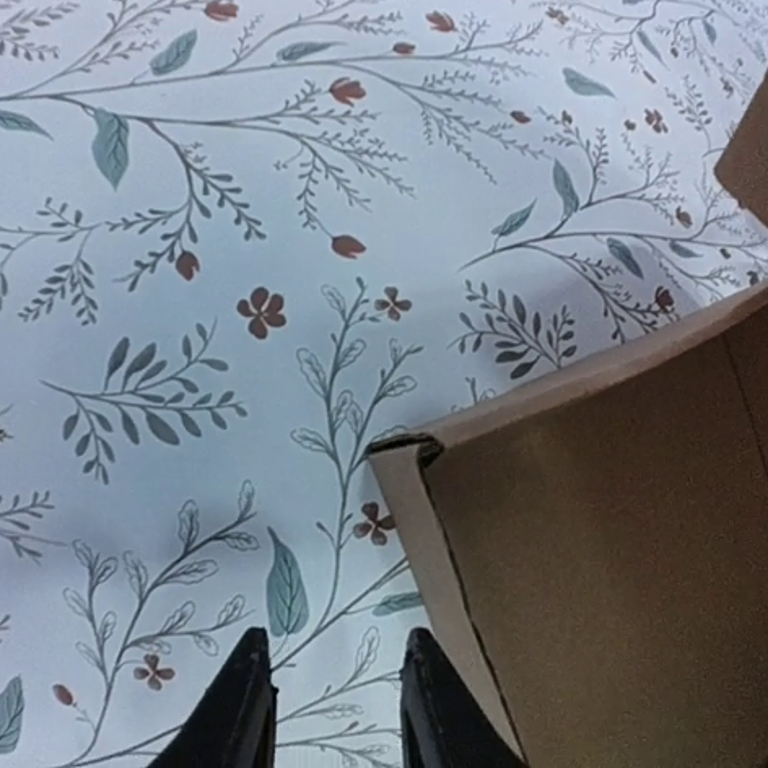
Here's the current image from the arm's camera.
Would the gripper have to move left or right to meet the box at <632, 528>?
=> right
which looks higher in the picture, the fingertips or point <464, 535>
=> point <464, 535>
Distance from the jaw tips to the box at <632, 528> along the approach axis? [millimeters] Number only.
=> 82
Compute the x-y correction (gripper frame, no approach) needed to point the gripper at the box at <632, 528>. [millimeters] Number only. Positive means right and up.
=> (112, -47)
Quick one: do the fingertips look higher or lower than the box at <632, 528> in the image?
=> lower
